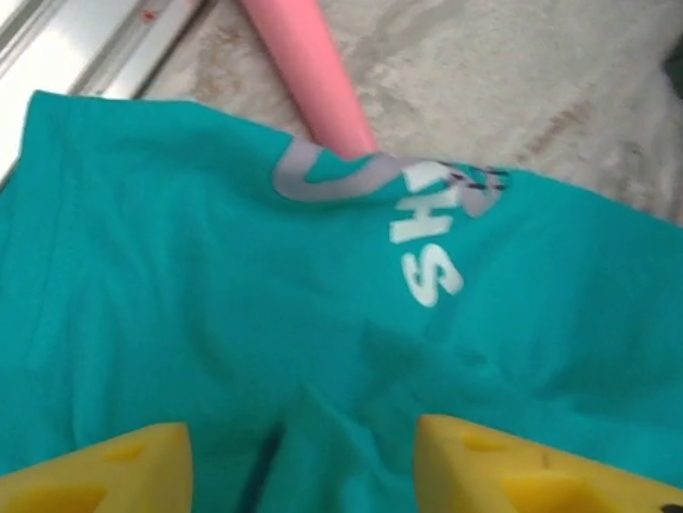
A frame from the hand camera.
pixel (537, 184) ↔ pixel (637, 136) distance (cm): 12.2
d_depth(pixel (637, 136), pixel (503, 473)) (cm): 32.8
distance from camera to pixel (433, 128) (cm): 29.9
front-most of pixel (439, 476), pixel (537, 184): pixel (439, 476)
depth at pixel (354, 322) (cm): 23.7
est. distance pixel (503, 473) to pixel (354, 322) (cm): 16.3
